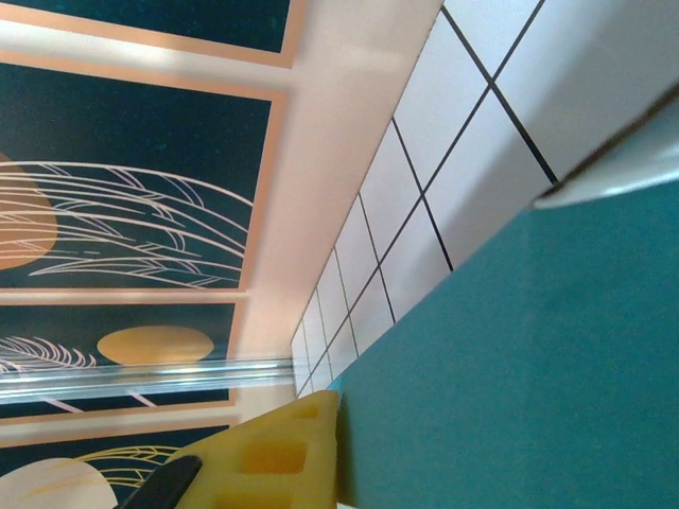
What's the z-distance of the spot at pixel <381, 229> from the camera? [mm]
407 mm
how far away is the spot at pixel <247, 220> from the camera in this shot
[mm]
476 mm
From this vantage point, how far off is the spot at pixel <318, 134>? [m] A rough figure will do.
0.39 m
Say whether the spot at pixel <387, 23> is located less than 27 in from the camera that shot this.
Yes
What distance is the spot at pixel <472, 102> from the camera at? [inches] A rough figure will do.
11 in
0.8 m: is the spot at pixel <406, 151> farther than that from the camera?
No
